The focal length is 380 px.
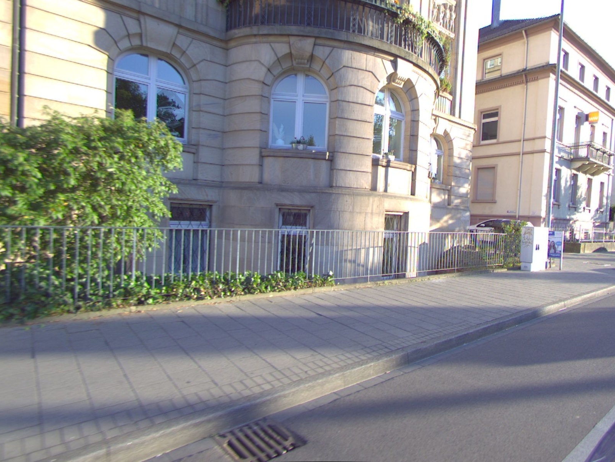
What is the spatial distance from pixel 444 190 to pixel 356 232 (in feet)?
25.4

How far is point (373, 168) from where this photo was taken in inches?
375

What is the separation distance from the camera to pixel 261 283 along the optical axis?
247 inches

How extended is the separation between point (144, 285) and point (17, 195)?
1.75m

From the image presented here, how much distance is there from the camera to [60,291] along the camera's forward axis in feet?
15.4

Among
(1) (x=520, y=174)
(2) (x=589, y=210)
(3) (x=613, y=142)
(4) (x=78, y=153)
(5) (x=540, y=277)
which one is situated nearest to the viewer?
(4) (x=78, y=153)

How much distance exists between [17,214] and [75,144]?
105 cm

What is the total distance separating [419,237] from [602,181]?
81.3ft

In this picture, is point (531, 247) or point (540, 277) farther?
point (531, 247)

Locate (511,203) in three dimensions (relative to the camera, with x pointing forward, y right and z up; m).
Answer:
(22.56, 12.40, 1.61)

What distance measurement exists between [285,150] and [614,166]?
1213 inches

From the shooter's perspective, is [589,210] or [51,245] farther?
[589,210]

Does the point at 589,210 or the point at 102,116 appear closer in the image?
the point at 102,116

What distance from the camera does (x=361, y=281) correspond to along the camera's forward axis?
7591 millimetres

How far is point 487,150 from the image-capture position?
23.8 m

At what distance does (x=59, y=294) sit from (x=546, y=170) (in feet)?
76.8

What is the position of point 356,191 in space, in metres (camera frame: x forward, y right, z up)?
(9.25, 1.22, 0.94)

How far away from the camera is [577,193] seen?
79.6 ft

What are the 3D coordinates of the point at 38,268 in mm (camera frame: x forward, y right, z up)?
(4711, -3190, -435)

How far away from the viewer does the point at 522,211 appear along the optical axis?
22.0 meters

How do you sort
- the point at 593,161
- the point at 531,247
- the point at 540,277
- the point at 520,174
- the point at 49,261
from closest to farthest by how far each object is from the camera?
the point at 49,261 < the point at 540,277 < the point at 531,247 < the point at 520,174 < the point at 593,161

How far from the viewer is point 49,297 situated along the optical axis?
464cm

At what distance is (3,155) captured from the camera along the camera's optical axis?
4.23m
